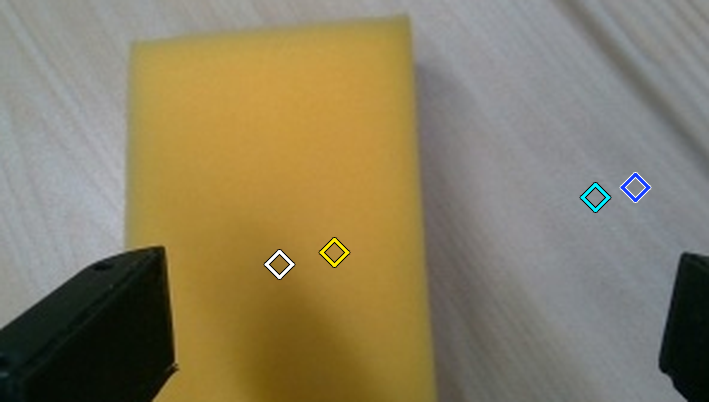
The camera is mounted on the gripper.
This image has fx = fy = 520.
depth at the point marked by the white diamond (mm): 116
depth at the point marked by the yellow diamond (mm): 115
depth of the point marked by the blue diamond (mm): 139
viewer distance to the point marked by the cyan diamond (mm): 140
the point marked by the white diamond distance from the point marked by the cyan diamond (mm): 87
